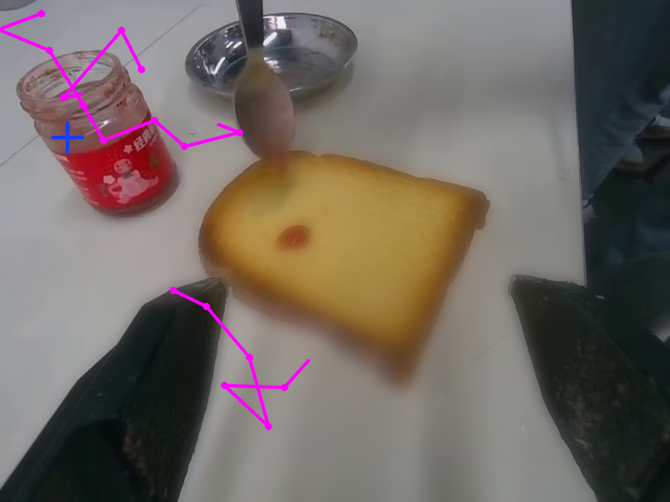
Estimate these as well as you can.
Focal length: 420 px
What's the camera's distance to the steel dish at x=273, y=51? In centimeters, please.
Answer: 37.3
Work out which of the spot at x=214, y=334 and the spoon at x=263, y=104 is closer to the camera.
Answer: spot at x=214, y=334
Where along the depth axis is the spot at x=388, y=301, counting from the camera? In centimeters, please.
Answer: 18.4
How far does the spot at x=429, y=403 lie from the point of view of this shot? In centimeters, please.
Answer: 17.2
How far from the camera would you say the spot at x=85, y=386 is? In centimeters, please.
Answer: 6.2
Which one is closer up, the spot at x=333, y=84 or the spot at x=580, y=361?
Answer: spot at x=580, y=361
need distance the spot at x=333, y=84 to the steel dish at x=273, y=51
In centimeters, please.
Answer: 7.9
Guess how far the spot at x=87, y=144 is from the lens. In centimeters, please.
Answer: 21.1
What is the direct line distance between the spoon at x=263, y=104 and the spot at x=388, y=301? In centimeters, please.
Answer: 10.5
